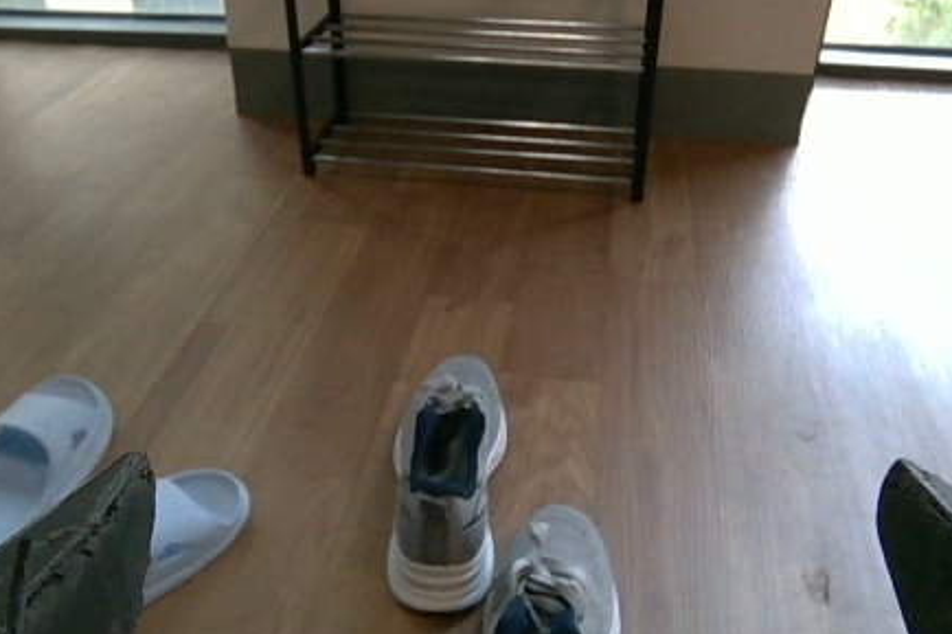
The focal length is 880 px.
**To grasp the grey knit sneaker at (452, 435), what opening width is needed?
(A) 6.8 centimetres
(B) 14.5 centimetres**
A

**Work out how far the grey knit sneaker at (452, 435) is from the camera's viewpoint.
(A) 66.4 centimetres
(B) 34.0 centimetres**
A

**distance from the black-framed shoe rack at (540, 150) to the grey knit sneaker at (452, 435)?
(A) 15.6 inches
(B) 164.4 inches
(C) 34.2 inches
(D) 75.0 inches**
C

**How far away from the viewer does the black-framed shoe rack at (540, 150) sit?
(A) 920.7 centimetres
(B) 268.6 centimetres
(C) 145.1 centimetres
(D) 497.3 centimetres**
C

